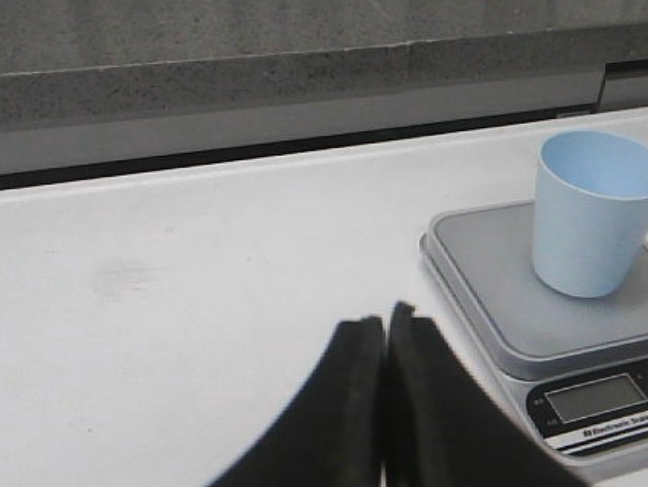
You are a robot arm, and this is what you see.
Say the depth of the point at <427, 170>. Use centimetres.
It's roughly 63.9 centimetres from the lens.

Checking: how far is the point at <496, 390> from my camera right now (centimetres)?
Maybe 43.4 centimetres.

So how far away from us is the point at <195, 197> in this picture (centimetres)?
Roughly 60.2 centimetres from the viewpoint.

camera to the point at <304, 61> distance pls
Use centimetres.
It's about 59.9 centimetres away.

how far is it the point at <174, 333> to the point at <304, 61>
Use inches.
I'd say 9.7 inches.

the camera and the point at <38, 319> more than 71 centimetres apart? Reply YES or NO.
NO

